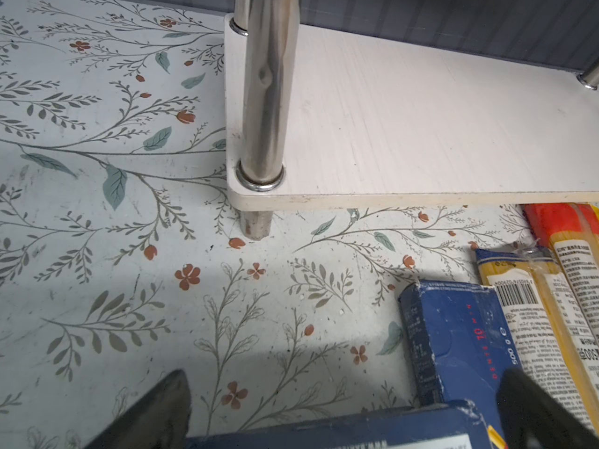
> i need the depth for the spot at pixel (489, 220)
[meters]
0.308 meters
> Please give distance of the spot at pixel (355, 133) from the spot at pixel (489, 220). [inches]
7.1 inches
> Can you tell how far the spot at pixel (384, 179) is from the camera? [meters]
0.222 meters
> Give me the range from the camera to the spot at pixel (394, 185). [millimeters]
220 millimeters
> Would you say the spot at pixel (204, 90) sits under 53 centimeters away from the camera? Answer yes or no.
yes
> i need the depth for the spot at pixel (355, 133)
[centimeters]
24.2 centimeters
